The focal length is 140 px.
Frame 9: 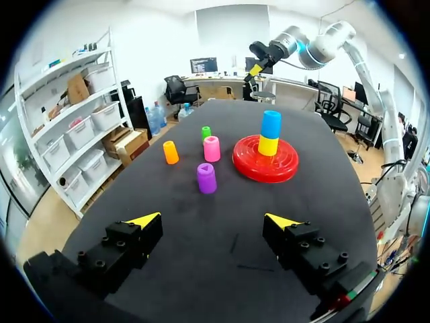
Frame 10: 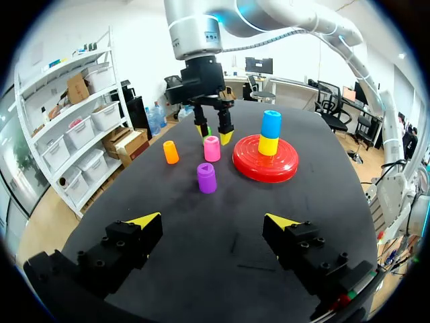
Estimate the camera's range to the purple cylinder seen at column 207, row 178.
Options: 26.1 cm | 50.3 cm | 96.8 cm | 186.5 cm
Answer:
26.1 cm
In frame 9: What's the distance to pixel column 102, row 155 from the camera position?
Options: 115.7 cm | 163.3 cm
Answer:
115.7 cm
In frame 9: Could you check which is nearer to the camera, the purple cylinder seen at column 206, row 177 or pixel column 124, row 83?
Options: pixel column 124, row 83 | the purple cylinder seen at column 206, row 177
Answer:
the purple cylinder seen at column 206, row 177
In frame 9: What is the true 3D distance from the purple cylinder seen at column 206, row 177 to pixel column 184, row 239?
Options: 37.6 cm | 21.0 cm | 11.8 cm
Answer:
11.8 cm
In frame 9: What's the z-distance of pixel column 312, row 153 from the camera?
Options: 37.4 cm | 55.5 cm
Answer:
37.4 cm
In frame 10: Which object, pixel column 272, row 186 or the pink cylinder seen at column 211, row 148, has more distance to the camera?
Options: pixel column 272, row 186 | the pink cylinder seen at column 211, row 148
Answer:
the pink cylinder seen at column 211, row 148
